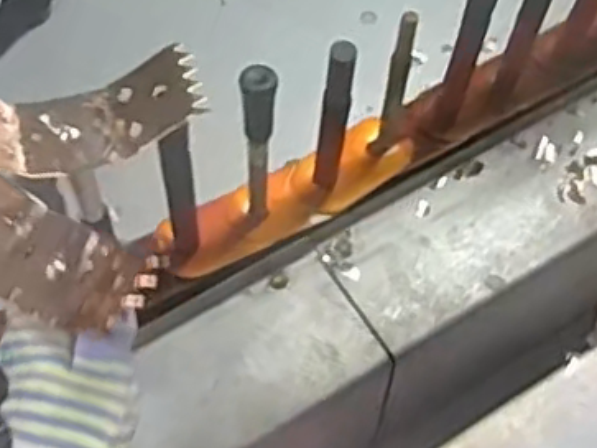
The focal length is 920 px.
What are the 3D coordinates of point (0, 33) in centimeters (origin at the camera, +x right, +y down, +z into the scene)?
(-22.7, -14.5, 68.1)

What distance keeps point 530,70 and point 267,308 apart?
0.26m

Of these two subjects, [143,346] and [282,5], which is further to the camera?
[282,5]

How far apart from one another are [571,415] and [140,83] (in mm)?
475

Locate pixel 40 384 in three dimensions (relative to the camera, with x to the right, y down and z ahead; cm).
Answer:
(-10.5, 6.5, 37.0)

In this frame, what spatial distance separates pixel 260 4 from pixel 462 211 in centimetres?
22.8

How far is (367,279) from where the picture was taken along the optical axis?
59.6cm

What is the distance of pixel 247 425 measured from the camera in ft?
1.79

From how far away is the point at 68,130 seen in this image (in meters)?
0.42

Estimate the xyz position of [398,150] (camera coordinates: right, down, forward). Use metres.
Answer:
(0.067, -0.049, 0.615)

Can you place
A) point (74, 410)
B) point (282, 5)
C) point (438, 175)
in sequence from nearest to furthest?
point (74, 410), point (438, 175), point (282, 5)

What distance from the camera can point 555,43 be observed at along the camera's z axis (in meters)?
0.65

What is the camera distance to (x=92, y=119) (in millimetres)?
425

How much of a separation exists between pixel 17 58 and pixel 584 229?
0.42m

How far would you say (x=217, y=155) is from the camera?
67.2 cm

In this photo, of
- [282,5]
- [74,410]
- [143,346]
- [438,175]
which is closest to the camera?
[74,410]

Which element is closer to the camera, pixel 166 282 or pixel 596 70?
pixel 166 282

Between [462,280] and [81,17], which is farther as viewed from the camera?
[81,17]

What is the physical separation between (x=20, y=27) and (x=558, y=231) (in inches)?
16.50

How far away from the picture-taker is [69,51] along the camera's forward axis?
0.67 meters

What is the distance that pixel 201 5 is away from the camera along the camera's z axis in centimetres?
69.4

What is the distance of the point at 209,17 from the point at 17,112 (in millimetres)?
297

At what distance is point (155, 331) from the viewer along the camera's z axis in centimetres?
55.7
